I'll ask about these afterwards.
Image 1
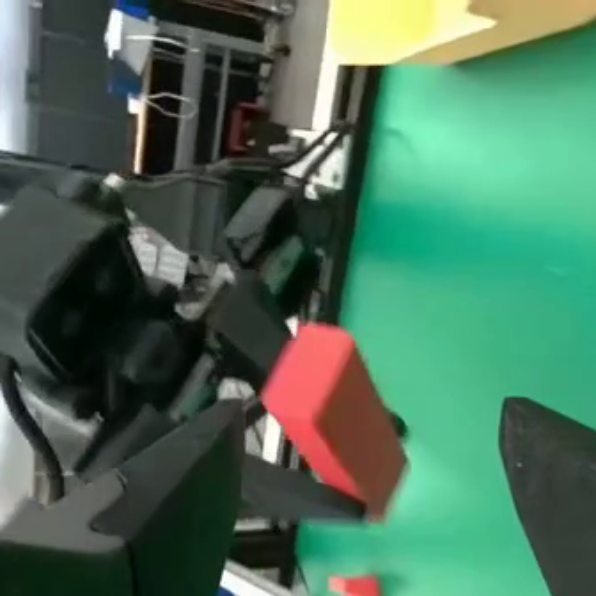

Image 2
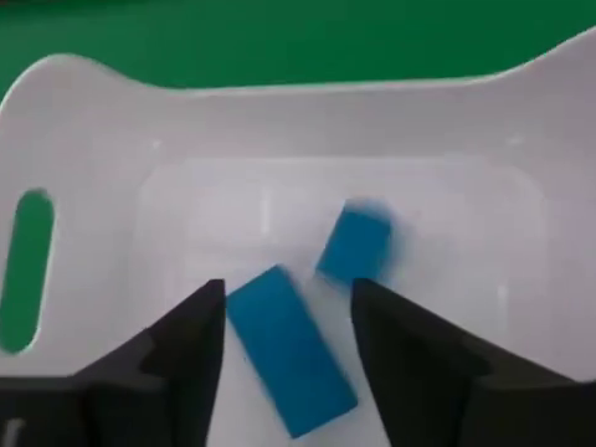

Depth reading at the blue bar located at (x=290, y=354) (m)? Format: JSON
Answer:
{"answer_m": 0.152}
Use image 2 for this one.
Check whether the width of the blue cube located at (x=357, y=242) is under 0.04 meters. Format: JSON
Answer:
{"answer": true}
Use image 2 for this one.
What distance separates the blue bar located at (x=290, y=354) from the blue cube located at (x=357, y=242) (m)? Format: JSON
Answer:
{"answer_m": 0.049}
